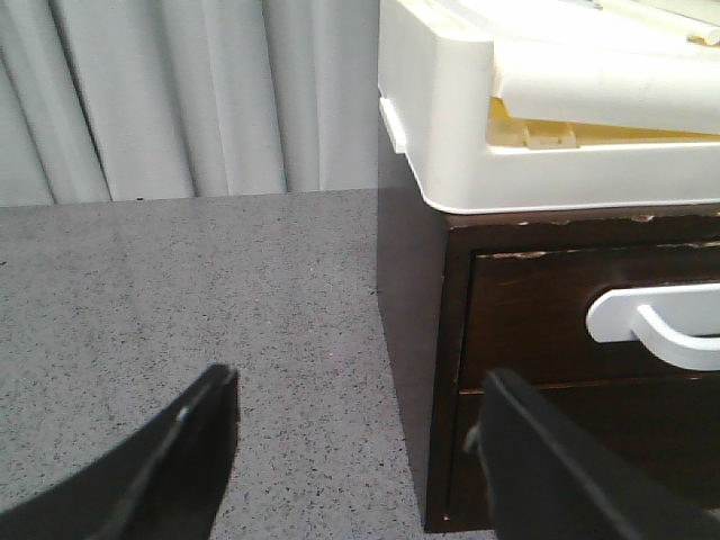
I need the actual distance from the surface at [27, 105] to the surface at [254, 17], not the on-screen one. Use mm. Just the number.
293
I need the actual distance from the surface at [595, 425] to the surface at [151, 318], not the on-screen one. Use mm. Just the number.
395
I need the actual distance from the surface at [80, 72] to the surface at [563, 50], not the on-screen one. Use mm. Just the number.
607
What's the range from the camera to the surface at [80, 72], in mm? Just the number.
653
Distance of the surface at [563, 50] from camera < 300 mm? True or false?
True
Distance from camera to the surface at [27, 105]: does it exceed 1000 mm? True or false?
False
